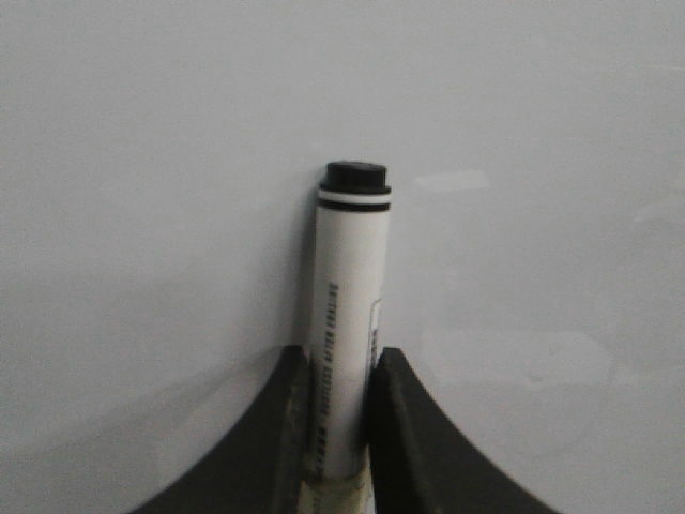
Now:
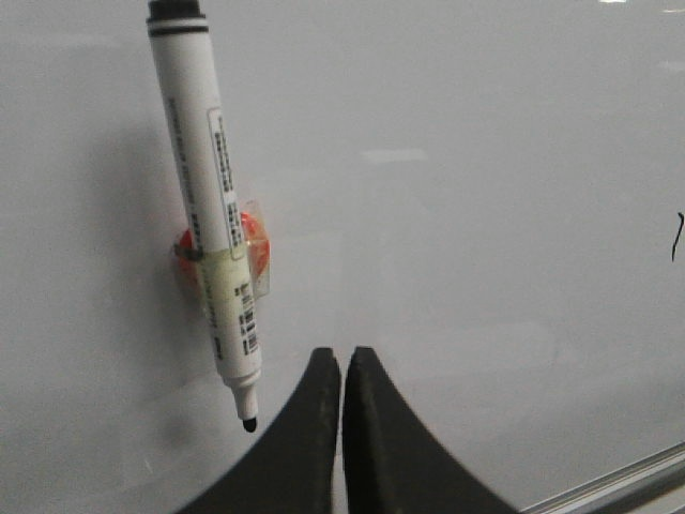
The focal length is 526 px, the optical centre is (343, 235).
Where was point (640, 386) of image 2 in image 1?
out of view
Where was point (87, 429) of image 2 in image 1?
out of view
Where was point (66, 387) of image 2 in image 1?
out of view
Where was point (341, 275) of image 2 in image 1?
hidden
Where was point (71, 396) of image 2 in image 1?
out of view
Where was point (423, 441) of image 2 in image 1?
on the gripper
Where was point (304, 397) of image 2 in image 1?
on the gripper
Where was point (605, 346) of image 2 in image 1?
out of view
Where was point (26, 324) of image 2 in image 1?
out of view
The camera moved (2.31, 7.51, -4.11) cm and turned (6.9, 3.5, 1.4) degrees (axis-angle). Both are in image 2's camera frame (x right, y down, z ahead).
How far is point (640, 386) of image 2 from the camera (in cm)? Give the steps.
Same point in image 1: out of view, so can't triangulate
Estimated depth ≈ 32.4 cm
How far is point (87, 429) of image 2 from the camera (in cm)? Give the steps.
Same point in image 1: out of view, so can't triangulate
Estimated depth ≈ 18.3 cm
